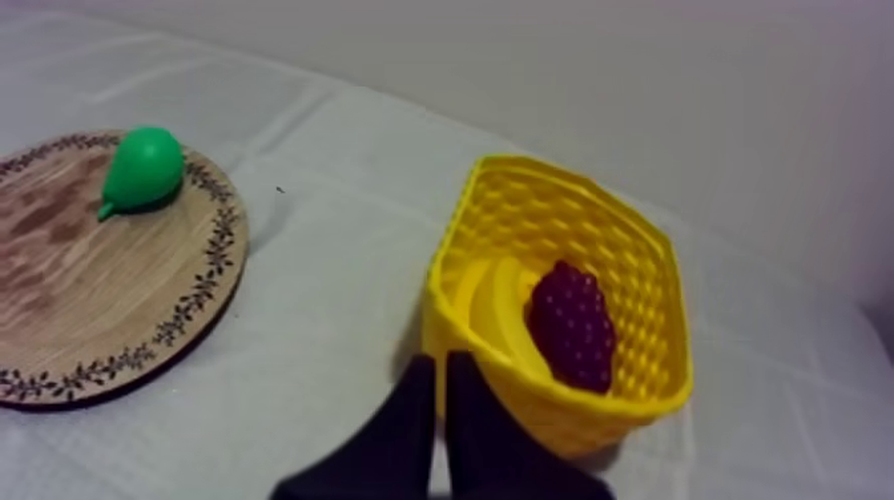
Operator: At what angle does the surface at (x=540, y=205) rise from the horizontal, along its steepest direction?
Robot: Approximately 86°
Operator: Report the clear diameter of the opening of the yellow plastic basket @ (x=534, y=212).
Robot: Approximately 22 cm
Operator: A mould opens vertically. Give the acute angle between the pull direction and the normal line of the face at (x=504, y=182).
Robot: Approximately 87°
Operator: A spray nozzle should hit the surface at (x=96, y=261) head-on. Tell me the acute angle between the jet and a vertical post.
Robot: Approximately 1°
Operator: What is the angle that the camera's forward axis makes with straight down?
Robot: Approximately 50°
